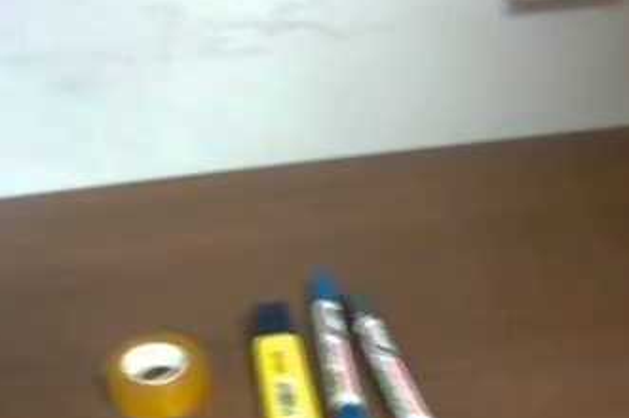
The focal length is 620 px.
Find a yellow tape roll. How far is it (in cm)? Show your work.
Position in the image: (156, 365)
Opposite edges: (109, 388), (206, 368)
Size in the image = sqrt((206 - 109)**2 + (388 - 368)**2) = 99 px
True size ~ 5.4 cm
Distance = focal length * true size / size in the image = 620 * 5.4 / 99 = 33.8 cm
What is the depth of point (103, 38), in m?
0.53
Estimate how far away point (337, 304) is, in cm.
41.8
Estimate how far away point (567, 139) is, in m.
0.65
